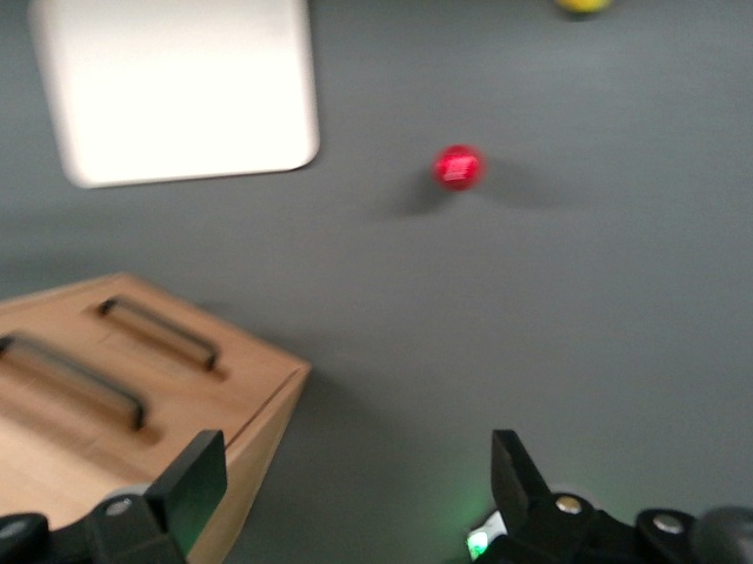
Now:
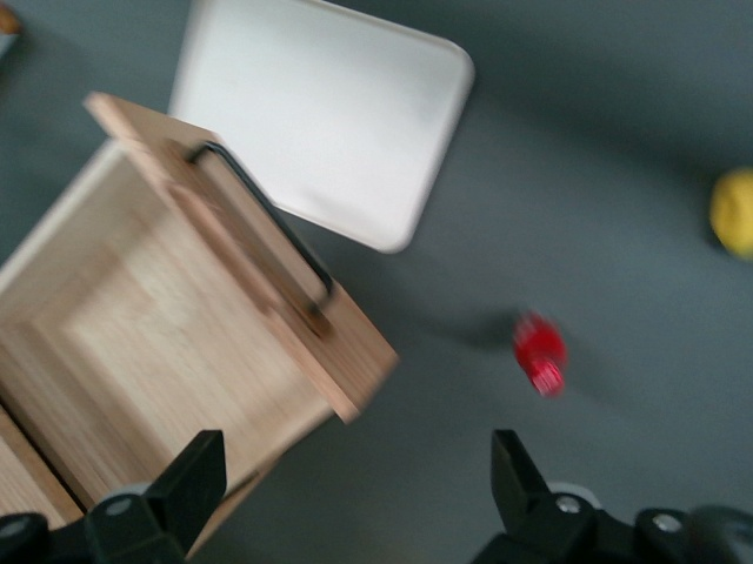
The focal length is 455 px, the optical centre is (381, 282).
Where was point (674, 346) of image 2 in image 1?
[587, 126]
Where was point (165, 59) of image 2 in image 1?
[34, 88]
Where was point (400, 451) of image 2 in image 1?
[400, 343]
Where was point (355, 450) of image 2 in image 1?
[361, 362]
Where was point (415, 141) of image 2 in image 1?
[283, 54]
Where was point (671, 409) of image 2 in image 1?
[611, 185]
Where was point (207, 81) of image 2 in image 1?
[81, 90]
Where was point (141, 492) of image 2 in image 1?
on the gripper
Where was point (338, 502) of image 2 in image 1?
[368, 419]
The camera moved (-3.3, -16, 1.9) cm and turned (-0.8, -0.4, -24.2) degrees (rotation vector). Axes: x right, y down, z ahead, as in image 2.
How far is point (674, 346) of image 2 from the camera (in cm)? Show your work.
Match in image 1: (587, 126)
Lens distortion: small
With the camera's turn undone = (587, 126) rotated by (0.8, 0.4, 24.2) degrees = (639, 218)
Disparity in y = 218 − 346 = -128 px
Pixels from centre = 218 − 282 = -64 px
Depth = (focal length × move down − pixels from centre × move ahead) / disparity = (455 × (-16) − (-64) × 1.9) / (-128) = (-7280 − (-121.6)) / (-128) = -7158.4 / (-128) = 55.9 cm
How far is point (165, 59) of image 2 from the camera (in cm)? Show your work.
Match in image 1: (34, 88)
Lens distortion: small
With the camera's turn undone = (34, 88) rotated by (0.8, 0.4, 24.2) degrees = (148, -44)
Disparity in y = -44 − 59 = -103 px
Pixels from centre = -44 − 282 = -326 px
Depth = (focal length × move down − pixels from centre × move ahead) / disparity = (455 × (-16) − (-326) × 1.9) / (-103) = (-7280 − (-619.4)) / (-103) = -6660.6 / (-103) = 64.7 cm
